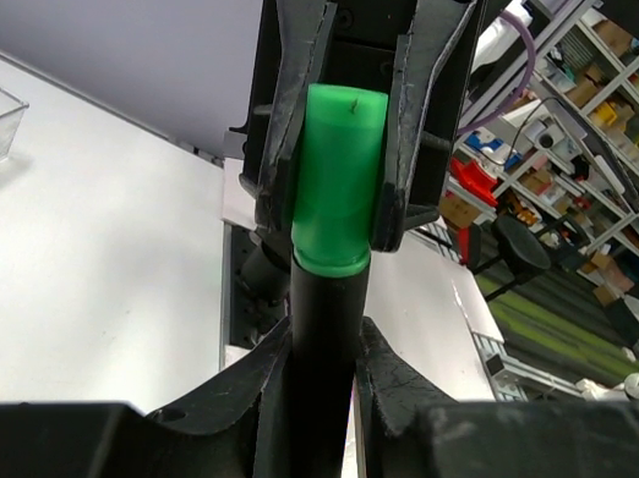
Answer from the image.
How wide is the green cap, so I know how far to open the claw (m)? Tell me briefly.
In reality, the green cap is 0.015 m wide.
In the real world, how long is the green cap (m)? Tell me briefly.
Based on the photo, the length of the green cap is estimated at 0.036 m.
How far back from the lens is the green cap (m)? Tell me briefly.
The distance between the lens and the green cap is 0.085 m.
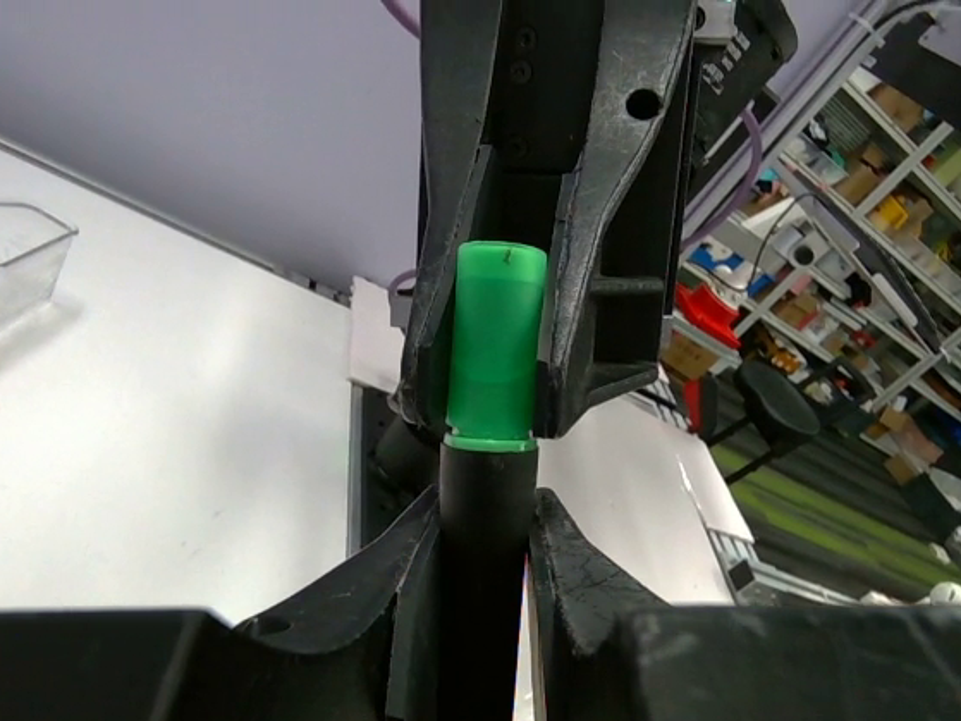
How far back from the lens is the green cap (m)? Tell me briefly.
The distance between the lens and the green cap is 0.104 m.
